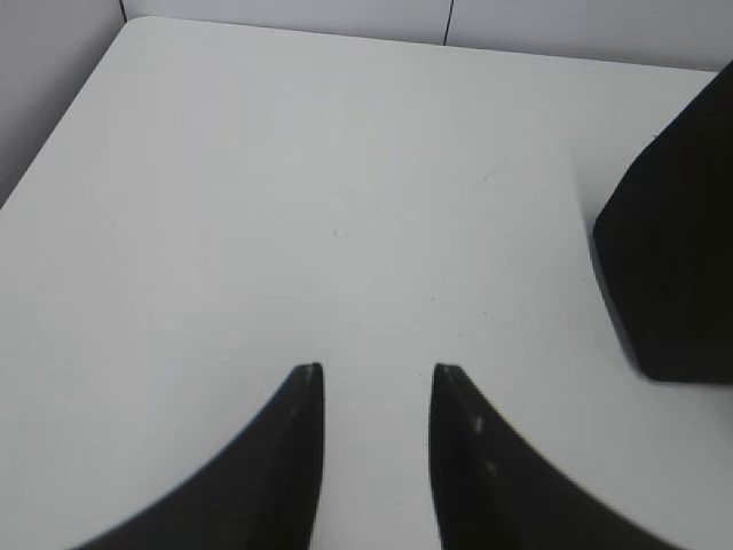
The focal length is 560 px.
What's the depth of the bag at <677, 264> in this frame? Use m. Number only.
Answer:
0.357
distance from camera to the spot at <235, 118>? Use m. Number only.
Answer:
0.531
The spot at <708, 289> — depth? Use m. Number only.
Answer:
0.331
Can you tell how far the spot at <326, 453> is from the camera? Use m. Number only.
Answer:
0.321
